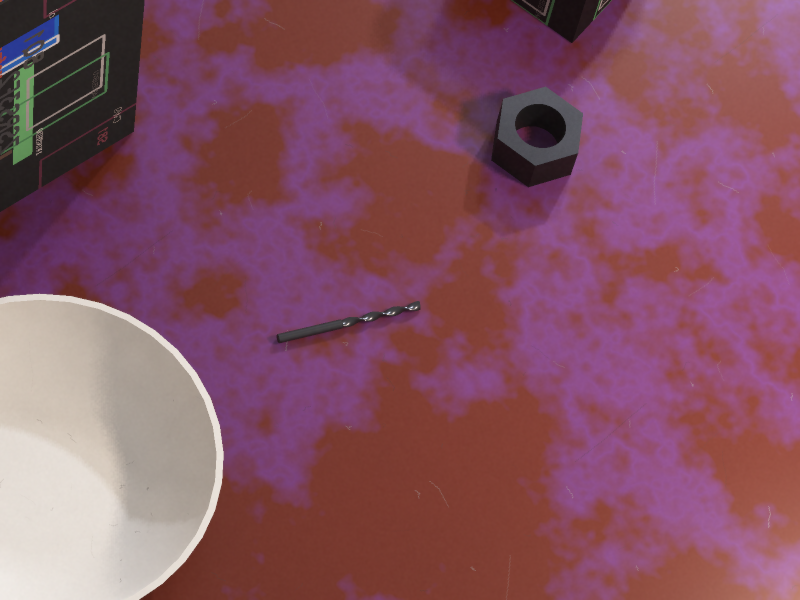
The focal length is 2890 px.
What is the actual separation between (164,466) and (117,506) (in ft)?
0.088

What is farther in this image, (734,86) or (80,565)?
(734,86)

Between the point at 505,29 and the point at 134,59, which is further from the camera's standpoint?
the point at 505,29

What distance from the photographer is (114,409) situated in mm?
1277

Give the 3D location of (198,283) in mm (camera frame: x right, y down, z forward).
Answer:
(-92, -8, 1320)

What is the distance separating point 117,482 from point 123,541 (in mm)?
29

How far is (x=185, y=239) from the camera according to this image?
4.363ft

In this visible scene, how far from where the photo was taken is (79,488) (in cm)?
126.1

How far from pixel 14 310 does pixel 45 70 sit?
0.107 m

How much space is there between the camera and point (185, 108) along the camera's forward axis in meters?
1.363

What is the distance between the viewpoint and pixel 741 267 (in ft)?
4.460

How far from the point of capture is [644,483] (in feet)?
4.266

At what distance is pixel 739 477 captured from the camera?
1307mm

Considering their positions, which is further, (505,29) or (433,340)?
(505,29)

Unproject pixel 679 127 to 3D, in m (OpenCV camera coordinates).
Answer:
(0.134, -0.083, 1.392)

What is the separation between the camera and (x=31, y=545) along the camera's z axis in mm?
1246

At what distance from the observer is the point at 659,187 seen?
1375 millimetres

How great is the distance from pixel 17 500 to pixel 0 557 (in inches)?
1.09

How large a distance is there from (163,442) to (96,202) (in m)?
0.131

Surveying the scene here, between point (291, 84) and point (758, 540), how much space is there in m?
0.309

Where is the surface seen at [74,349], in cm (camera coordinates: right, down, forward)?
(-14.4, 2.2, 127.8)
